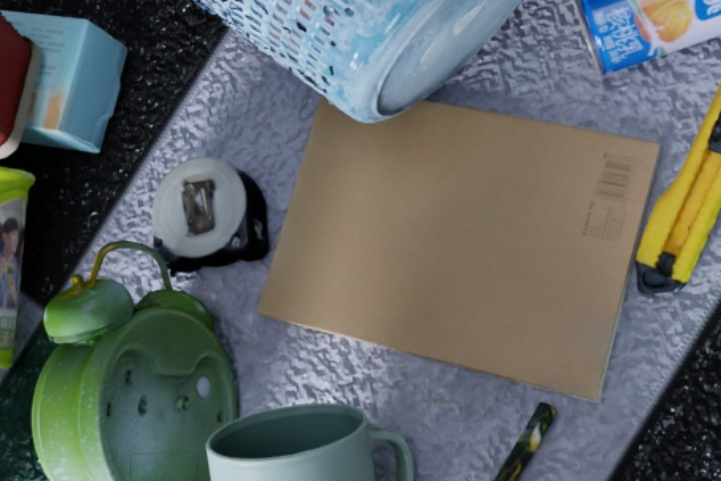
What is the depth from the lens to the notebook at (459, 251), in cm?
69.9
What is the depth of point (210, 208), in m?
0.72
